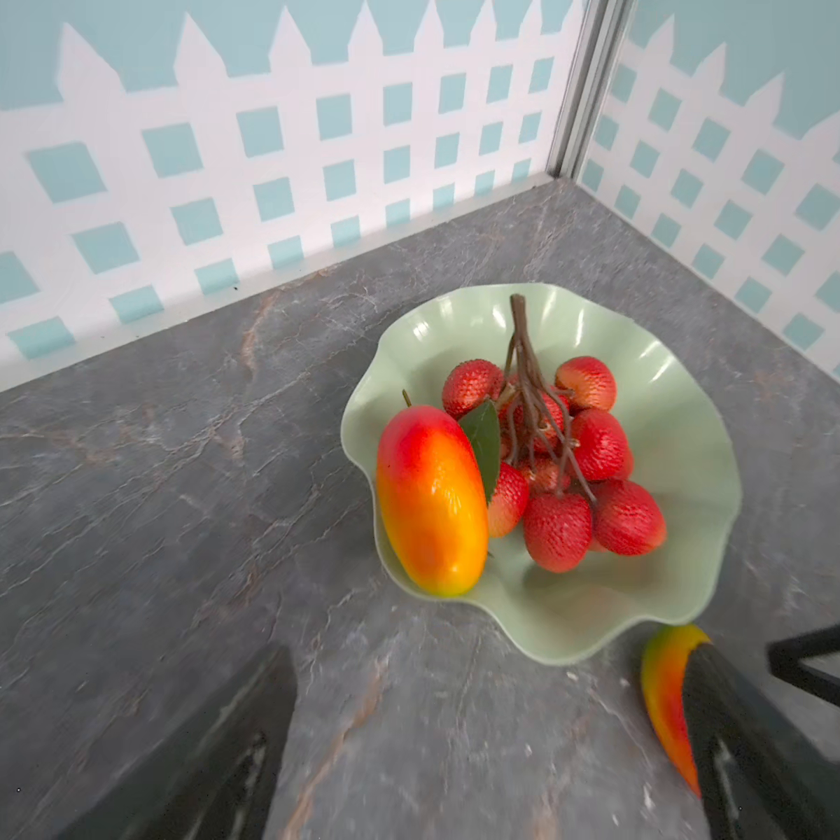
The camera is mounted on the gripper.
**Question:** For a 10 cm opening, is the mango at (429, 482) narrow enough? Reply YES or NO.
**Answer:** YES

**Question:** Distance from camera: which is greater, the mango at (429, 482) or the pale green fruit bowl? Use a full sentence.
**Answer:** Ranking the mango at (429, 482) and the pale green fruit bowl by depth, the farther comes out as the pale green fruit bowl.

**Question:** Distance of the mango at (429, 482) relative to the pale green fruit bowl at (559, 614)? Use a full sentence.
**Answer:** The segment joining the pale green fruit bowl at (559, 614) and the mango at (429, 482) has a length of 10.0 cm.

